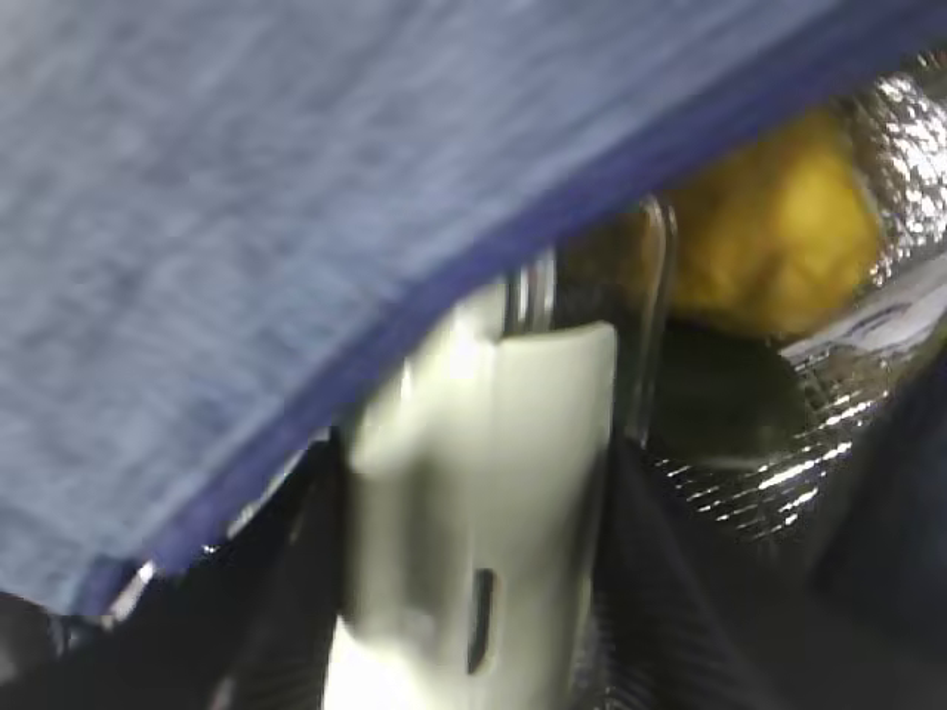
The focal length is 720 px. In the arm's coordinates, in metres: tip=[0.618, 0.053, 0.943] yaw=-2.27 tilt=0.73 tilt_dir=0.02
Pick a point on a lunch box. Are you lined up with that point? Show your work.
Lunch box: pixel (474, 503)
Where the gripper would land if lowered vertically: (469, 480)
Gap right in the picture ~ 0.013 m
Gap up in the picture ~ 0.000 m
Picture right, in the arm's axes = (cos(yaw), sin(yaw)) = (cos(-2.27), sin(-2.27)) = (-0.644, -0.765)
Picture up, in the arm's axes = (-sin(yaw), cos(yaw)) = (0.765, -0.644)
Move = gap right * picture right + gap up * picture up = 0.013 * (-0.644, -0.765) + 0.000 * (0.765, -0.644) = (-0.008, -0.010) m
Target = tip + move = (0.618, 0.053) + (-0.008, -0.010) = (0.610, 0.043) m
Length of the move = sqrt((-0.008)**2 + (-0.010)**2) = 0.013 m
Lined up (within 0.02 m)? 0.013 < 0.02, so yes
